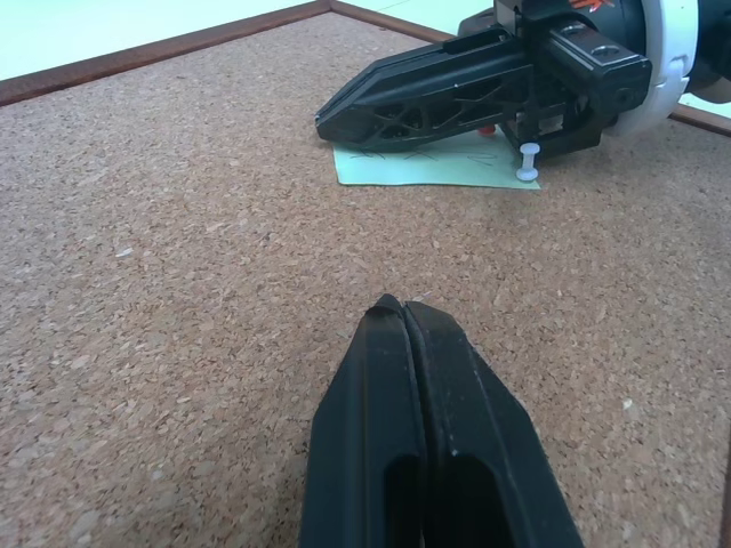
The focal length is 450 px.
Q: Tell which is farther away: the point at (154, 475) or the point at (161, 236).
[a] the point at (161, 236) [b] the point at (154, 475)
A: a
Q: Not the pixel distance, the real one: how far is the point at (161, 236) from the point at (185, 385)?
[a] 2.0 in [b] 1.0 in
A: a
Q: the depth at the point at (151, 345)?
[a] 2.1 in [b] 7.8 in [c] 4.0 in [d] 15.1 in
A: c
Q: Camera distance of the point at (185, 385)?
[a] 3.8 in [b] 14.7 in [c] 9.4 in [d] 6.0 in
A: a
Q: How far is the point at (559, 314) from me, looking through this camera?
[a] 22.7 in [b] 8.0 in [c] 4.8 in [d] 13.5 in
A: c
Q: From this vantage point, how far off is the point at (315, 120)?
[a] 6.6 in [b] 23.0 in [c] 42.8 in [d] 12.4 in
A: a
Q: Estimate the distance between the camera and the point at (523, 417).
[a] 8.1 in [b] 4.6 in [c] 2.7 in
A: c
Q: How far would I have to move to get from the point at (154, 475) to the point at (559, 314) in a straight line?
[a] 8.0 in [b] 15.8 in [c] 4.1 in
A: c
